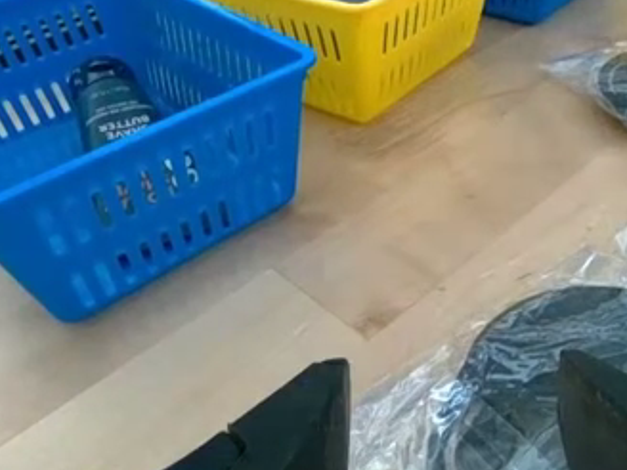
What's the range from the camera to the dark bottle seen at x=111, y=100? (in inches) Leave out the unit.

10.4

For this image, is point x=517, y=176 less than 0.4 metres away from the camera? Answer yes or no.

Yes.

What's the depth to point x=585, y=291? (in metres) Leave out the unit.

0.173

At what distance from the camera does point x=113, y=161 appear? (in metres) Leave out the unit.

0.176

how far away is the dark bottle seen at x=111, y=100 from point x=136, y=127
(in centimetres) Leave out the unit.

2.2

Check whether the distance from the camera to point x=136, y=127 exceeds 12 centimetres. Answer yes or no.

Yes.

